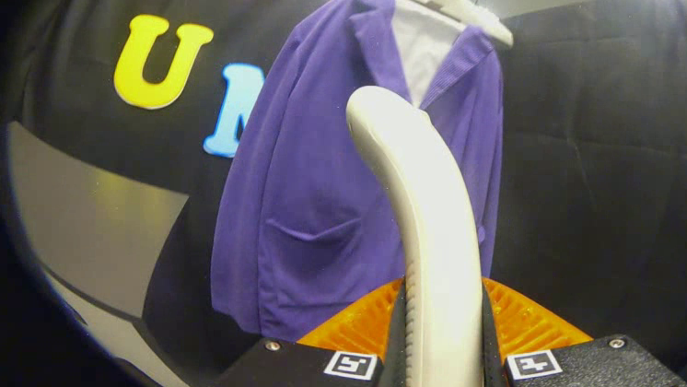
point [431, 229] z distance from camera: 11.6 cm.
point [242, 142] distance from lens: 36.7 cm.
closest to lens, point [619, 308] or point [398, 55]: Point [398, 55].
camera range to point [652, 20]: 35.1 cm.
